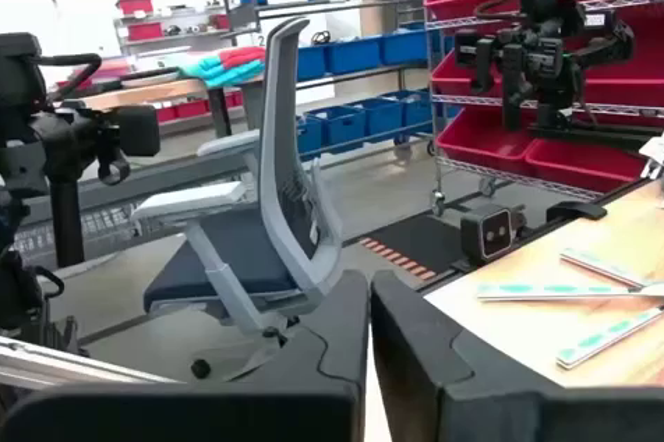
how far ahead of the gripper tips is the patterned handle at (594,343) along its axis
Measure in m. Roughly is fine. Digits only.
0.19
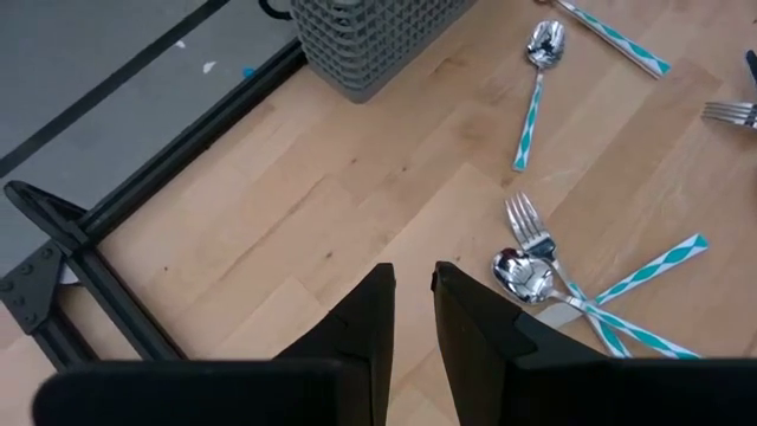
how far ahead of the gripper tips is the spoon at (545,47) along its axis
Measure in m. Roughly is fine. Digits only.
0.35
